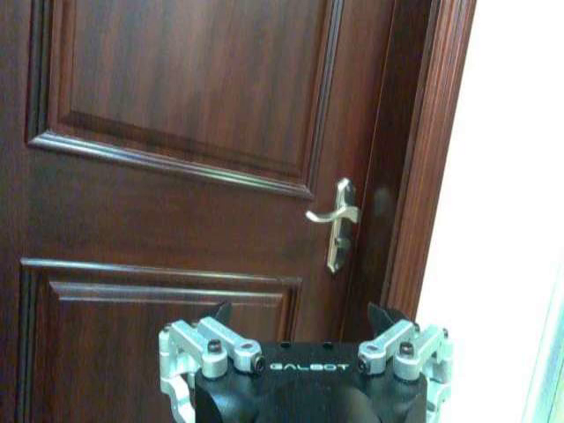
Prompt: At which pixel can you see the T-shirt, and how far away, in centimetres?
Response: not in view

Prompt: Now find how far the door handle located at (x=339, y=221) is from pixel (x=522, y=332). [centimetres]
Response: 54.6

